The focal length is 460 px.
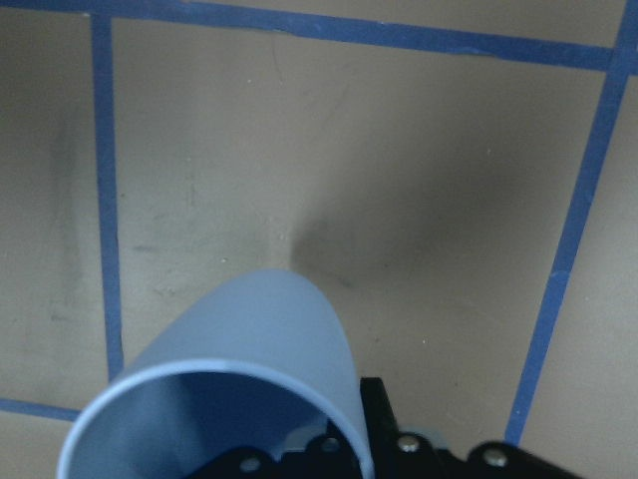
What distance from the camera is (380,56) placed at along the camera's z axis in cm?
20.6

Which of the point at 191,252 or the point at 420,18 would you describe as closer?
the point at 420,18

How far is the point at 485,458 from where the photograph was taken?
0.345 ft

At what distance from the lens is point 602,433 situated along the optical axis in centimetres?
25.8

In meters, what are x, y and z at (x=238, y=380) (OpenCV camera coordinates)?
(-0.035, 0.059, 0.197)

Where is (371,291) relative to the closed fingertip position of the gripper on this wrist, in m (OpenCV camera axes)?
(0.015, -0.031, 0.082)

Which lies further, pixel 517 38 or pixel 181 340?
pixel 517 38

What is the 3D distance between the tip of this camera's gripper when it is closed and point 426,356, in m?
0.102

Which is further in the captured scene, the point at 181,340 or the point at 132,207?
the point at 132,207

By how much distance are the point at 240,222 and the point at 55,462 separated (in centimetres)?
21.1

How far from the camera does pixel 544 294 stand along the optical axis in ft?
0.772

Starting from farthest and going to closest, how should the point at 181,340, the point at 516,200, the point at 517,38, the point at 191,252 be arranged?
the point at 191,252
the point at 516,200
the point at 517,38
the point at 181,340

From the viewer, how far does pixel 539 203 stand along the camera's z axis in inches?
8.71

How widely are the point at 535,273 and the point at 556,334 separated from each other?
0.037 m

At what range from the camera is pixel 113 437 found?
14.2 centimetres

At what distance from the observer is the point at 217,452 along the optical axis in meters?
0.180

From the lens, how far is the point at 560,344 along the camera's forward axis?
0.797 feet

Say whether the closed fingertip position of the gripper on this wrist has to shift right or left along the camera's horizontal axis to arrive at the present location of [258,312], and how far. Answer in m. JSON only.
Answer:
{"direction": "left", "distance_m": 0.032}

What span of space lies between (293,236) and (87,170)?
109mm

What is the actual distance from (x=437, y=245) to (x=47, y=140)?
201mm

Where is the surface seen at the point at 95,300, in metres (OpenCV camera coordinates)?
(-0.125, 0.033, 0.257)

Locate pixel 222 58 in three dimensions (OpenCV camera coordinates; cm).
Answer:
(-4.4, -8.4, 21.1)

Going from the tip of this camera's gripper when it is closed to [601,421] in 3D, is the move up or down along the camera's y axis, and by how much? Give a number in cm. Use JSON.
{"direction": "down", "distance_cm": 4.2}

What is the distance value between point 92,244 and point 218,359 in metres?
0.161

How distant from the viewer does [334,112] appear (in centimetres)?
21.5

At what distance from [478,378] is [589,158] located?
126mm

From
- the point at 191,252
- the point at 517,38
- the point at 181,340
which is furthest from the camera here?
the point at 191,252
